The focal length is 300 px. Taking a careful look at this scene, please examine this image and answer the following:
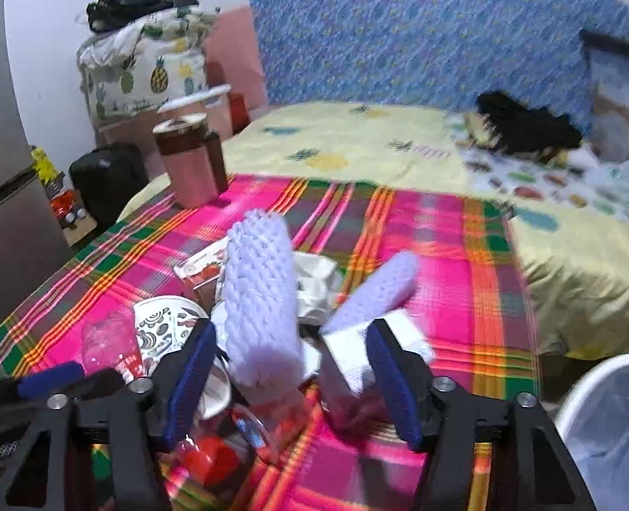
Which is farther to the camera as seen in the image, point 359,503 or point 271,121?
point 271,121

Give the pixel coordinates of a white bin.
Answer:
(625, 440)

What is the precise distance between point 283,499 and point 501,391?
0.565 ft

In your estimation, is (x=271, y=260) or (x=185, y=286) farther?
(x=185, y=286)

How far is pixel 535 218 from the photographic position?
1.646ft

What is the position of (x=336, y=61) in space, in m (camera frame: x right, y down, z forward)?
(0.120, -0.890, 1.191)

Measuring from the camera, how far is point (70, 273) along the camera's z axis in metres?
0.327

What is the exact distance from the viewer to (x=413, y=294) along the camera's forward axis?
0.899 ft

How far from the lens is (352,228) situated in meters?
0.368

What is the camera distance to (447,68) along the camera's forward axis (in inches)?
40.54

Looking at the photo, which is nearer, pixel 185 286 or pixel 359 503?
pixel 359 503

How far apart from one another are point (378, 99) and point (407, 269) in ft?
4.027

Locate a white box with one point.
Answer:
[358,356]

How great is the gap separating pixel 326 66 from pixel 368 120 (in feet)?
1.336

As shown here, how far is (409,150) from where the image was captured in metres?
0.822

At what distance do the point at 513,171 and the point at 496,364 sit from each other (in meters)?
0.718

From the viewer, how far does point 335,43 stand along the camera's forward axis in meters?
1.138

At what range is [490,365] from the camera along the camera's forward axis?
0.664ft

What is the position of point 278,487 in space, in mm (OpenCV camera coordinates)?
(-18, 144, 146)

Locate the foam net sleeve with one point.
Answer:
[260,306]
